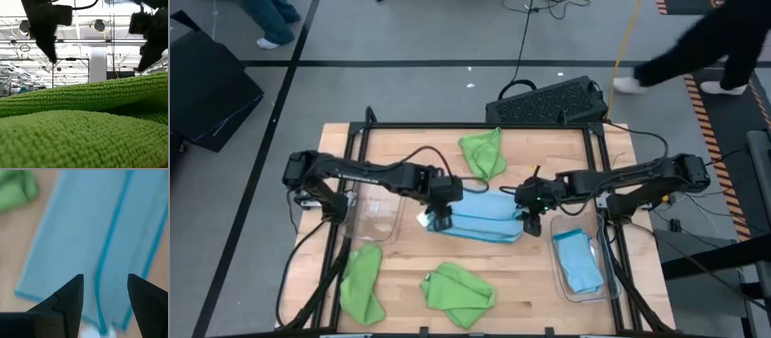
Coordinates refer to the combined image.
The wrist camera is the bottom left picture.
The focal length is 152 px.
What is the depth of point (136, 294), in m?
0.089
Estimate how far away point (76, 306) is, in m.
0.079
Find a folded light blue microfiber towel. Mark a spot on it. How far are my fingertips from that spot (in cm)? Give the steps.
Where the fingertips would meet: at (106, 281), depth ≈ 11.0 cm
Folded light blue microfiber towel: at (96, 240), depth ≈ 23.5 cm
Ahead = object depth - fingertip depth = 23.5 - 11.0 = 12.5 cm
Right of the fingertips ≈ -0.4 cm
Down from the fingertips ≈ -4.2 cm
Straight-line distance = sqrt(ahead^2 + right^2 + down^2) = sqrt(12.5^2 + (-0.4)^2 + (-4.2)^2) = 13.2 cm
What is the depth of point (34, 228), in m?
0.240
